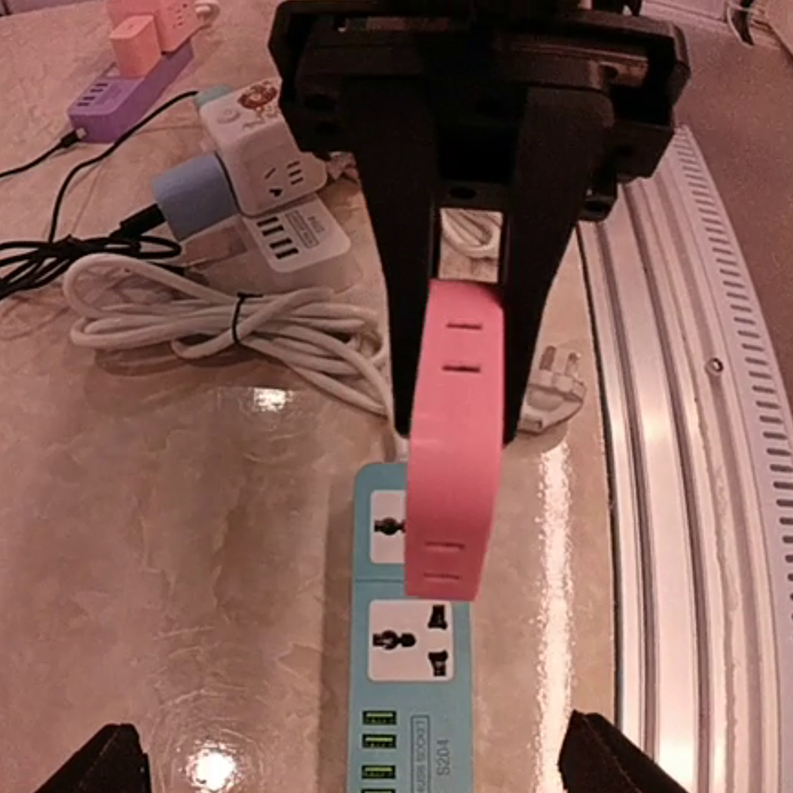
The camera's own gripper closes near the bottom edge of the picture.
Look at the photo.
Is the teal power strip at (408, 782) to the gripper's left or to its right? Right
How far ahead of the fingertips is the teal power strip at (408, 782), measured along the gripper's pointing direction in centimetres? ~7.8 centimetres
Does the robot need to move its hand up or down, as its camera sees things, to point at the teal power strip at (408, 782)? Down
